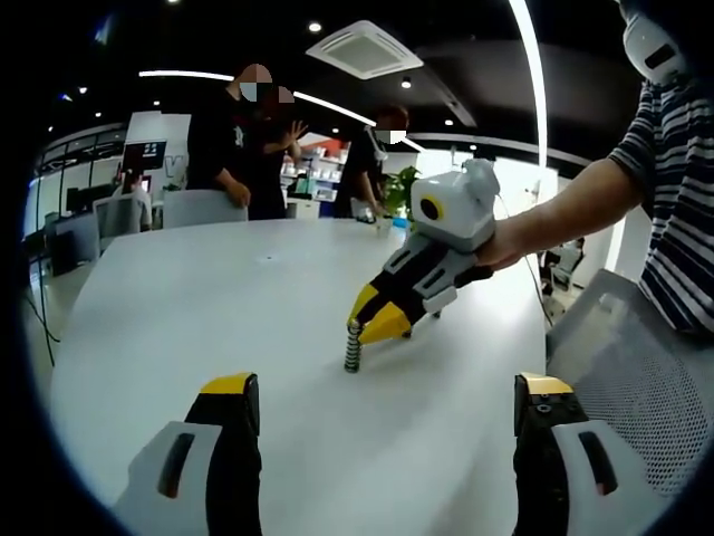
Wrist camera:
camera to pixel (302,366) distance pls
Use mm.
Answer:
About 227mm from the camera.
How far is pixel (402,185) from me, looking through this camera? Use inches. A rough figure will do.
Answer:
The depth is 38in.
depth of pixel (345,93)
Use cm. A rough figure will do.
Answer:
Depth: 318cm.
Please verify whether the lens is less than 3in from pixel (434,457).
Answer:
no
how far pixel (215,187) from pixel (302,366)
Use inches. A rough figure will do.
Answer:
It's about 42in.
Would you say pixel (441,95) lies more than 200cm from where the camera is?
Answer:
yes
